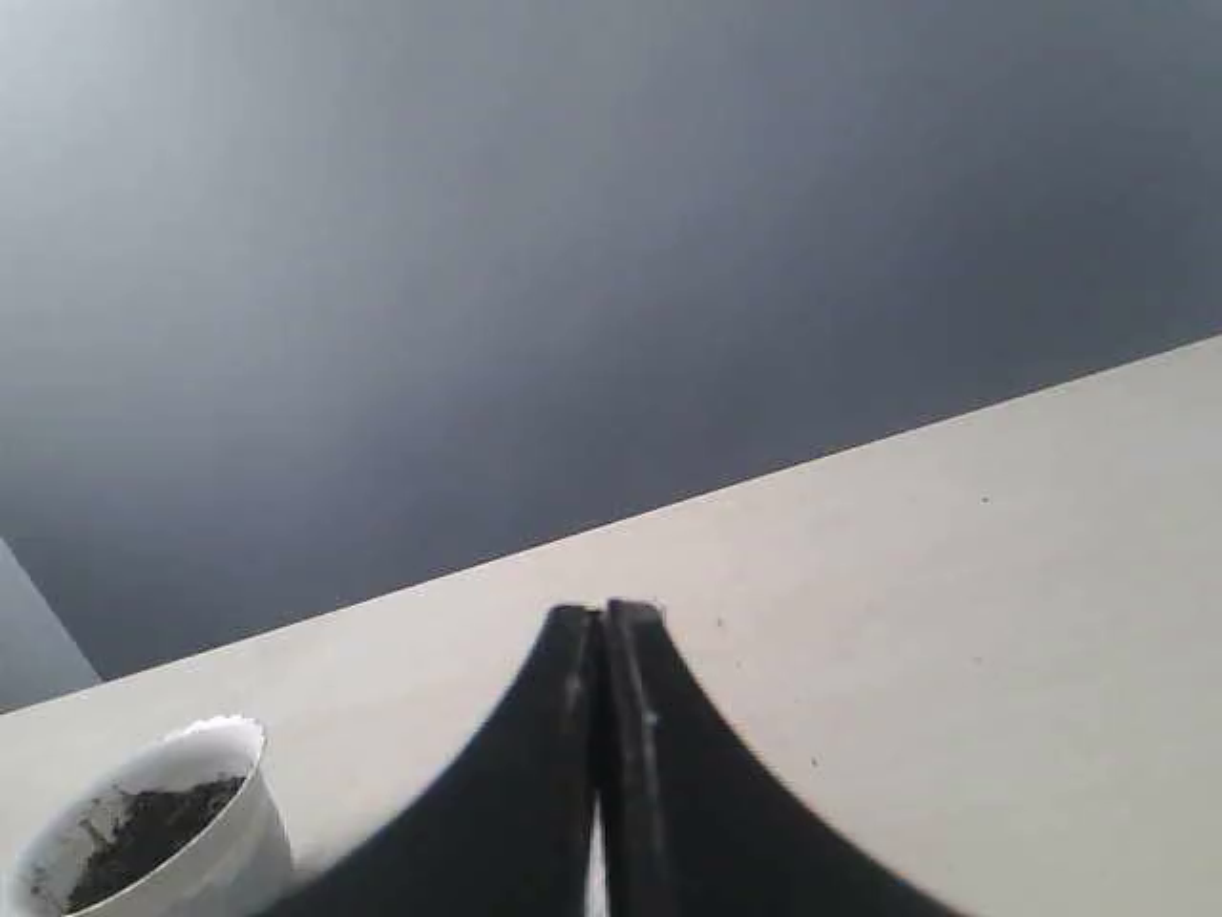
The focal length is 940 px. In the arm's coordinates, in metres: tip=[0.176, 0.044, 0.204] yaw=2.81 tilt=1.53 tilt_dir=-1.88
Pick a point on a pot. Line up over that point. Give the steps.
Pot: at (163, 830)
Going straight down, the gripper lands: below the image
Error right in the image ≈ -0.309 m
Error up in the image ≈ 0.252 m
Image right, in the arm's axes = (cos(yaw), sin(yaw)) = (cos(2.81), sin(2.81)) = (-0.946, 0.326)
Image up, in the arm's axes = (-sin(yaw), cos(yaw)) = (-0.326, -0.946)
Move = error right · image right + error up · image up = -0.309 · (-0.946, 0.326) + 0.252 · (-0.326, -0.946) = (0.210, -0.339) m
Goal = tip + move = (0.176, 0.044) + (0.210, -0.339) = (0.386, -0.295) m
Length of the move = √(0.210² + (-0.339)²) = 0.399 m
Lined up before the move (within 0.02 m)? 0.399 ≥ 0.02, so no
